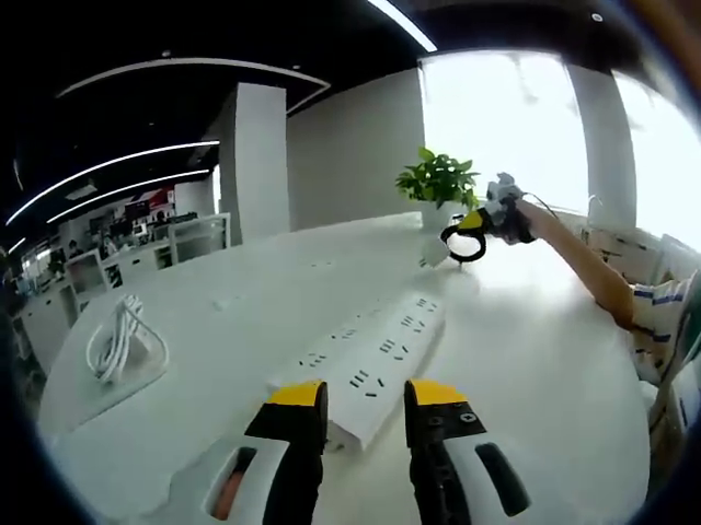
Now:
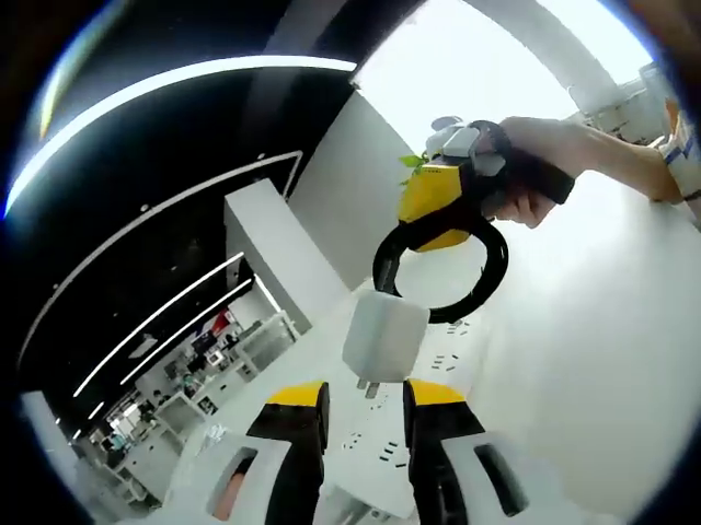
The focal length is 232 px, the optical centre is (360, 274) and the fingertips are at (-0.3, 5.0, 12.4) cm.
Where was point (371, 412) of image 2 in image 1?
[334, 340]
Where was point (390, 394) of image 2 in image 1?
[358, 329]
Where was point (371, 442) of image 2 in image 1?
[339, 367]
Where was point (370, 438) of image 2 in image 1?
[337, 363]
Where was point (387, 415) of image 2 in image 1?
[356, 348]
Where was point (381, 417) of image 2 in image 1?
[349, 348]
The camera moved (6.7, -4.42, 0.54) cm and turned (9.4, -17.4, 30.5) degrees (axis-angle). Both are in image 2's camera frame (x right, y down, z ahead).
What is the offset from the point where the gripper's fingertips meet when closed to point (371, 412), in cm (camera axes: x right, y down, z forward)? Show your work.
Same point in image 1: (334, 340)
Lens distortion: significant, but it mostly cancels in the depth
Corrected for the turn = (334, 340) rotated by (-9.4, 17.4, -30.5) degrees = (455, 370)
Disparity in x = 455 − 371 = 84 px
Pixels from centre = 455 − 360 = 95 px
Depth = (focal length × move right − pixels from centre × move ahead) / disparity = (232 × 6.7 − 95 × 0.54) / 84 = (1554.4 − 51.3) / 84 = 1503.1 / 84 = 17.9 cm
Right of the camera ≈ 1.0 cm
Down from the camera ≈ 12.3 cm
From the fingertips = (right, down, depth) − fingertips = (1.0, 12.3, 17.9) − (-0.3, 5.0, 12.4) = (1.3, 7.3, 5.5) cm
Would closing now pinch that exact spot? no
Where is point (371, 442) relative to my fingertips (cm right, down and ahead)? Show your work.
Same point in image 1: (339, 367)
Lens distortion: significant, but it mostly cancels in the depth
Corrected for the turn = (339, 367) rotated by (-9.4, 17.4, -30.5) degrees = (478, 397)
Disparity in x = 478 − 371 = 107 px
Pixels from centre = 478 − 360 = 118 px
Depth = (focal length × move right − pixels from centre × move ahead) / disparity = (232 × 6.7 − 118 × 0.54) / 107 = (1554.4 − 63.72) / 107 = 1490.68 / 107 = 13.9 cm
Right of the camera ≈ 0.8 cm
Down from the camera ≈ 12.5 cm
From the fingertips = (right, down, depth) − fingertips = (0.8, 12.5, 13.9) − (-0.3, 5.0, 12.4) = (1.1, 7.5, 1.5) cm
Would closing now pinch that exact spot? no
